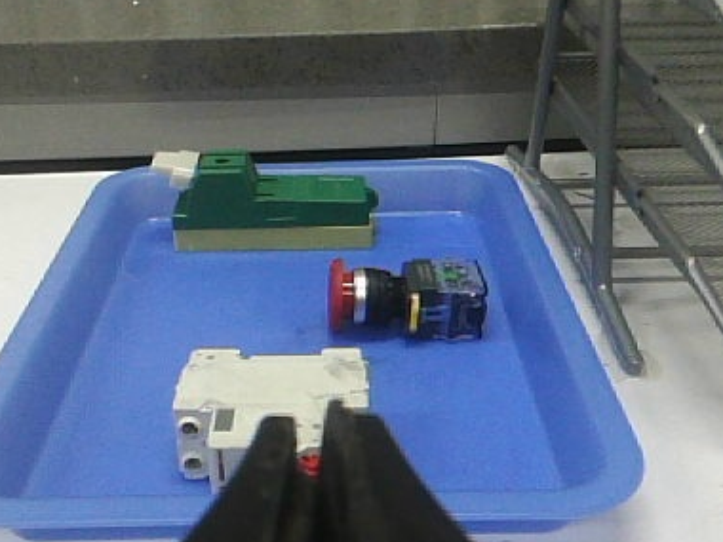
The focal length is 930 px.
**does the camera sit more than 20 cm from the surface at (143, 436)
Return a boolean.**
True

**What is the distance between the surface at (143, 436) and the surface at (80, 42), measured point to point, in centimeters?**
34.6 cm.

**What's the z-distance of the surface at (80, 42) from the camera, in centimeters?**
63.9 cm.

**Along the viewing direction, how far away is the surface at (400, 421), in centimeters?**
40.9 cm.

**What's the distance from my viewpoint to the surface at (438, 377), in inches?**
17.3 in.

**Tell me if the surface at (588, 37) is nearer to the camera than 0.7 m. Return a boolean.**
True

